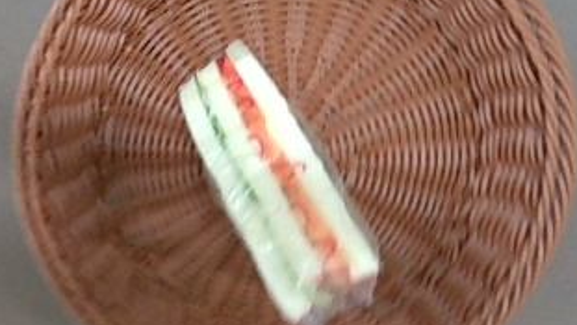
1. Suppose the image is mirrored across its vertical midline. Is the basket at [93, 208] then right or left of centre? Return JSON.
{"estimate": "right"}
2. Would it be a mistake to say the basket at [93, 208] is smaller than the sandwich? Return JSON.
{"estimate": "yes"}
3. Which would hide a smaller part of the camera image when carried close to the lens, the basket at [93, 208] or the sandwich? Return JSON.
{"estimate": "the sandwich"}
